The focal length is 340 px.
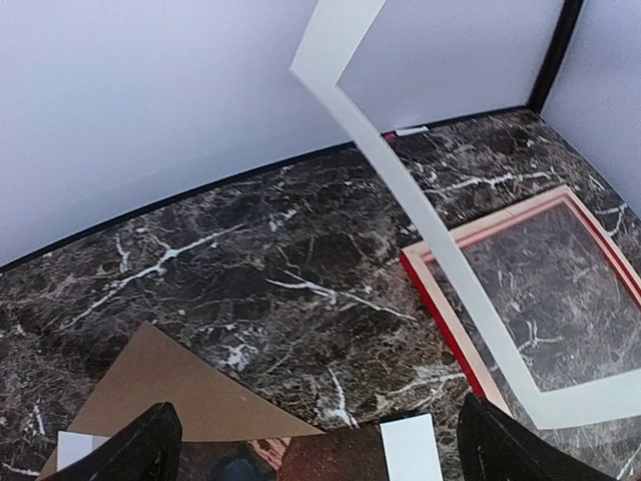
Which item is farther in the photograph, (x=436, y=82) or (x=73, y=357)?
(x=436, y=82)

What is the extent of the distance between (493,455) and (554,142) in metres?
0.692

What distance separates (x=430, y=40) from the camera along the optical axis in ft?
1.464

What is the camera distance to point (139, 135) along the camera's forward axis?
0.392m

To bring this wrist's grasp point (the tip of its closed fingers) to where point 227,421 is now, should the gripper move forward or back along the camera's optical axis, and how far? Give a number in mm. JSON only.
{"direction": "forward", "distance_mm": 200}

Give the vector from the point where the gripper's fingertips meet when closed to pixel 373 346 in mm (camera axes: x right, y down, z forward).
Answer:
(60, 53, 247)

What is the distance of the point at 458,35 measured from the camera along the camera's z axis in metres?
0.453

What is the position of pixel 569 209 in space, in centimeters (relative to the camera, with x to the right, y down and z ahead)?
(41.1, -5.1, 44.1)

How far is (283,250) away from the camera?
411 mm

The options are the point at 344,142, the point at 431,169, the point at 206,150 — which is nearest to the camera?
the point at 206,150

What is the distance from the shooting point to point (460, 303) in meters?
0.363

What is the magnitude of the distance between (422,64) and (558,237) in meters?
0.338

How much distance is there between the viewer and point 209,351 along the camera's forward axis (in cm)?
33.8

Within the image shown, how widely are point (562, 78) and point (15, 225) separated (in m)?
1.069

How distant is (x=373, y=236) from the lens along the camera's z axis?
0.420m

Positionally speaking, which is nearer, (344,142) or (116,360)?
(116,360)

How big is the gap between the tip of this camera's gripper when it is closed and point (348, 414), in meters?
0.237

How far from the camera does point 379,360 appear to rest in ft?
1.083

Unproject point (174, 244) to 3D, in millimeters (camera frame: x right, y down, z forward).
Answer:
(-176, 3, 418)

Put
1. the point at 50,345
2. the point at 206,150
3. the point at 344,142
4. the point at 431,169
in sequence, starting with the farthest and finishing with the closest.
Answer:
1. the point at 344,142
2. the point at 431,169
3. the point at 206,150
4. the point at 50,345

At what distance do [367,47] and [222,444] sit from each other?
0.510 metres

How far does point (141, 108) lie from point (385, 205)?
1.108 ft

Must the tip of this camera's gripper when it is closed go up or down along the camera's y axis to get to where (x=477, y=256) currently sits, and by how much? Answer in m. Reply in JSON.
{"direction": "up", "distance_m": 0.036}

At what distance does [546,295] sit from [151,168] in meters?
0.552

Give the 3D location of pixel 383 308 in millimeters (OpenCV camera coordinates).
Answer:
(77, 72, 364)

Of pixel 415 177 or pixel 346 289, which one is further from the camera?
pixel 415 177

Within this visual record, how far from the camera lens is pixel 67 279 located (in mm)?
387
